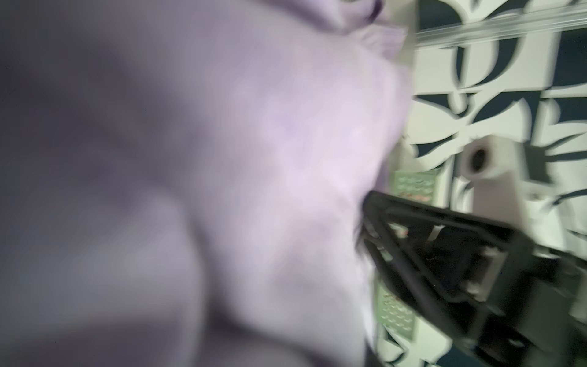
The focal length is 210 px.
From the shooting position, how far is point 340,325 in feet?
0.218

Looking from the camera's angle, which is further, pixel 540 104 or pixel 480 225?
pixel 540 104

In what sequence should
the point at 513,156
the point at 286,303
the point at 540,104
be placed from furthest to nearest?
1. the point at 540,104
2. the point at 513,156
3. the point at 286,303

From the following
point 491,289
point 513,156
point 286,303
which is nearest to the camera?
point 286,303

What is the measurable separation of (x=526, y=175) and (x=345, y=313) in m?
0.161

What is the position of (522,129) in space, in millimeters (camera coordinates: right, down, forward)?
(567, -111, 521)

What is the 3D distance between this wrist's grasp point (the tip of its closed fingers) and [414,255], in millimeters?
69

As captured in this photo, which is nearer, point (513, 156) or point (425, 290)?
point (425, 290)

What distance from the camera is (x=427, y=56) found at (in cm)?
61.0

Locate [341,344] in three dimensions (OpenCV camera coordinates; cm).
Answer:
(1.2, 4.6, 6.1)

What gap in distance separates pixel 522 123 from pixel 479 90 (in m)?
0.126

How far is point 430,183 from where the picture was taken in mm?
396

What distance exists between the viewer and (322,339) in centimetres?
6.7

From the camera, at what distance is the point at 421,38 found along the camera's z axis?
59.7cm

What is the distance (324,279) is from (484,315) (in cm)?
8.4

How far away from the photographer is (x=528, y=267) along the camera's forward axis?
0.339ft

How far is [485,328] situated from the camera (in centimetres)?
9.9

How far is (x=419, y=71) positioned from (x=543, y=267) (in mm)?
665

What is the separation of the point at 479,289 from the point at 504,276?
1.3 cm

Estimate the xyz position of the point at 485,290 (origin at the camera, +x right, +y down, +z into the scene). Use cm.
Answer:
(8.9, 5.2, 9.9)

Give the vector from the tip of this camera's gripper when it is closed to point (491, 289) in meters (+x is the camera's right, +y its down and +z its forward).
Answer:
(0.092, -0.001, 0.003)

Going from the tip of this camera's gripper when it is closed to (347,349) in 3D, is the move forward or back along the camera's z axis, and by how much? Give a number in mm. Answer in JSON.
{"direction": "back", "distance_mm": 35}

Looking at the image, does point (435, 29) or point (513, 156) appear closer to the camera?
point (513, 156)

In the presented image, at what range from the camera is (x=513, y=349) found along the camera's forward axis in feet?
0.311

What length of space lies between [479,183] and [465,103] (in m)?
0.559

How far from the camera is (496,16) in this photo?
1.692 feet
